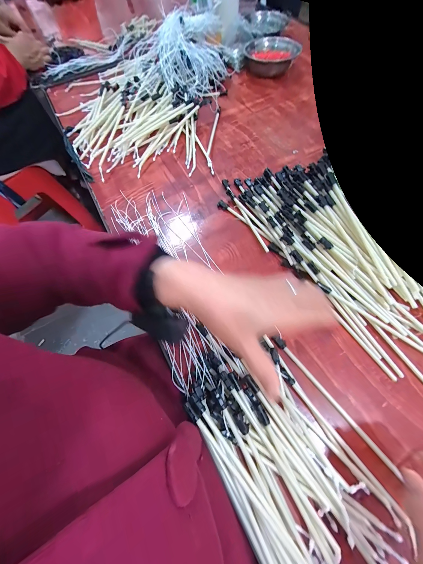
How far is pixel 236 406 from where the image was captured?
0.258m

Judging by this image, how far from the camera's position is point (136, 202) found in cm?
44.3

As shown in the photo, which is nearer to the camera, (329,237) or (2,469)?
(2,469)

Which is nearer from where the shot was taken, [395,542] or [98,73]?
[395,542]

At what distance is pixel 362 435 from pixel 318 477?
79 mm

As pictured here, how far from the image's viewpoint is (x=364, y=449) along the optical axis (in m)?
0.260

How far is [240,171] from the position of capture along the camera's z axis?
0.465 m

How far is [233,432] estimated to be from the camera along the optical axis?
0.247 meters

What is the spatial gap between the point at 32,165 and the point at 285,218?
3.194ft

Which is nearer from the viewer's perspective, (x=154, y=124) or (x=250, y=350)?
(x=250, y=350)

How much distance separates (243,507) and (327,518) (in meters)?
0.097

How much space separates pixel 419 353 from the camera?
0.302m

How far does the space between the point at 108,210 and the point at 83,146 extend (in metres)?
0.216

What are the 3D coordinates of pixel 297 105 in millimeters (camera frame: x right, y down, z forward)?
(232, -477, 559)

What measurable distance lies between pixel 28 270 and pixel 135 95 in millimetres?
536

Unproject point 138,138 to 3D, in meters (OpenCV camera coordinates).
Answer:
(-0.171, -0.337, 0.486)

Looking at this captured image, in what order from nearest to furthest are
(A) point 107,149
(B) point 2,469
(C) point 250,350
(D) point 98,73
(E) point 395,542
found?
(B) point 2,469 < (C) point 250,350 < (E) point 395,542 < (A) point 107,149 < (D) point 98,73

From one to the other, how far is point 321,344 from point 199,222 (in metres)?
0.306

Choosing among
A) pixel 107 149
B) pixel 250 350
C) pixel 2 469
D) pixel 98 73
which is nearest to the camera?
pixel 2 469

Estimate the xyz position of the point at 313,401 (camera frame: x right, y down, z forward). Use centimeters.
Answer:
(14.1, 16.6, 28.6)

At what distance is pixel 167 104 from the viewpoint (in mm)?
511

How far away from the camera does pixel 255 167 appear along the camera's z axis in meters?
0.472

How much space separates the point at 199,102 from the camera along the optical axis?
0.501 meters
